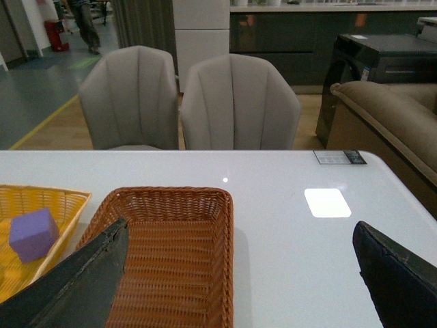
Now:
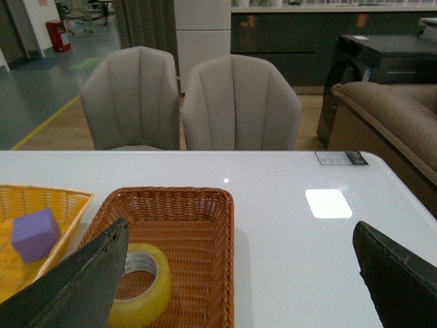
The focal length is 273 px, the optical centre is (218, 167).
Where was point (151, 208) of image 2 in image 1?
[150, 207]
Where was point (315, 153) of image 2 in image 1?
[314, 152]
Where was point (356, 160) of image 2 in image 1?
[355, 159]
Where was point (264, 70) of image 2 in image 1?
[263, 69]
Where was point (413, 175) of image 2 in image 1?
[412, 174]
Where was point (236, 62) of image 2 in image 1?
[235, 61]
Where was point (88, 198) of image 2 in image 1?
[86, 198]
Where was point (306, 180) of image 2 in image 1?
[305, 180]
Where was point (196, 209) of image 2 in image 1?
[195, 209]
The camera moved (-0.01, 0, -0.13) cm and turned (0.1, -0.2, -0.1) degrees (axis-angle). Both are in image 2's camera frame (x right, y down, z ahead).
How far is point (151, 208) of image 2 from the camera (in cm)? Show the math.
In image 1: (150, 207)
Lens distortion: small
Without the rotation = (150, 207) rotated by (-0.1, 0.2, 0.1) degrees = (151, 207)
Parallax in y = 207 − 208 = -1 px, too small to triangulate
Depth by eye ≈ 55.5 cm
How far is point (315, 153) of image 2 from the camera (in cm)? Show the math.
In image 1: (314, 152)
Lens distortion: small
Without the rotation = (314, 152) rotated by (-0.1, 0.2, 0.1) degrees = (315, 153)
Parallax in x = 315 − 315 = 0 px, too small to triangulate
Depth by eye ≈ 83.7 cm
